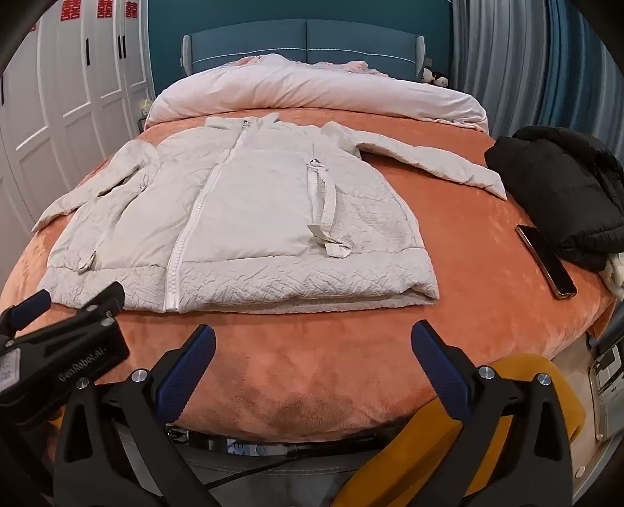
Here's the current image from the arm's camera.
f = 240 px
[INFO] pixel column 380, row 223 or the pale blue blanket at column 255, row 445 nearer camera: No pale blue blanket in view
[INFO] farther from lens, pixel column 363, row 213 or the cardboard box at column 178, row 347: Cardboard box not found
